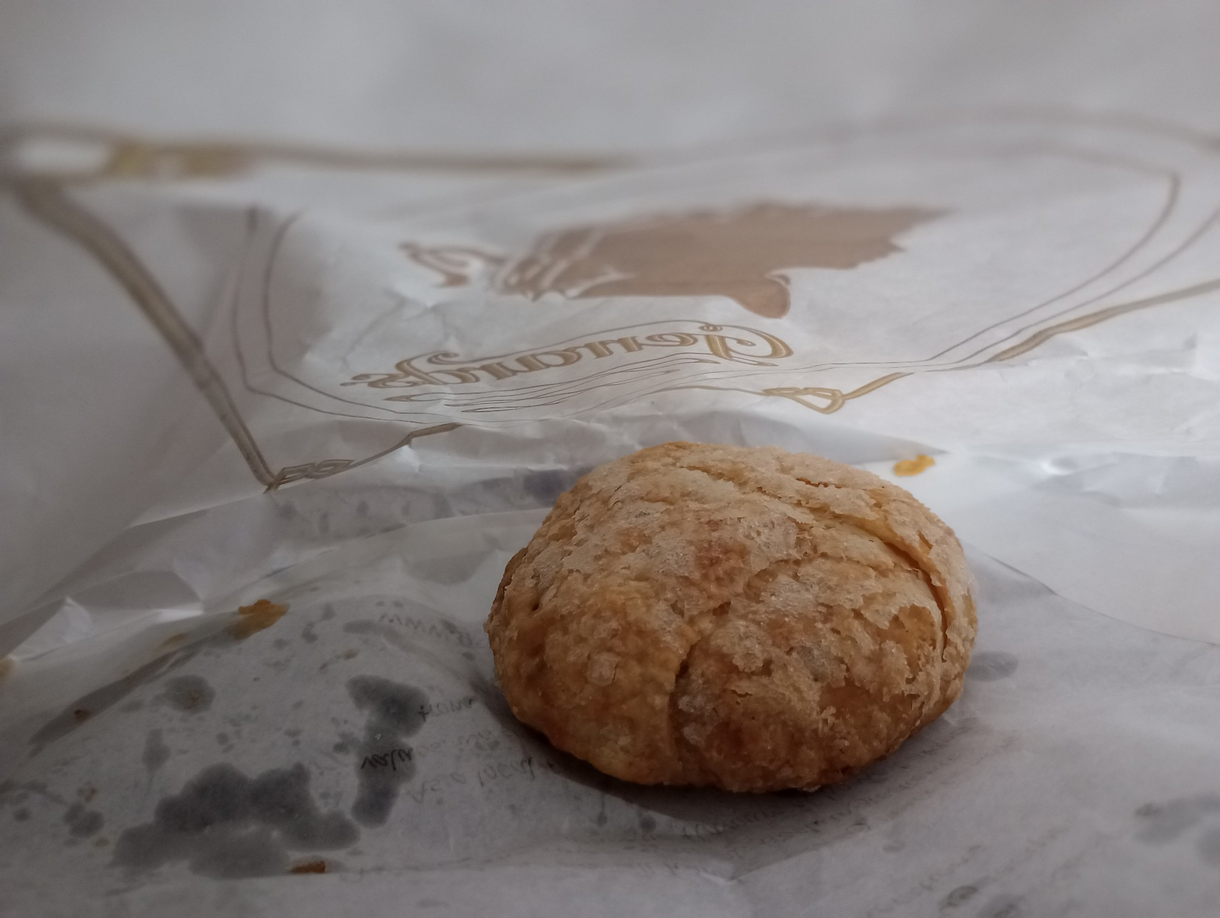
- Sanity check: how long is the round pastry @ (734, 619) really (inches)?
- I make the round pastry @ (734, 619) about 2.1 in.
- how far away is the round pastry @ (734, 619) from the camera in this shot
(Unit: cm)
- The camera is 11.7 cm from the round pastry @ (734, 619).
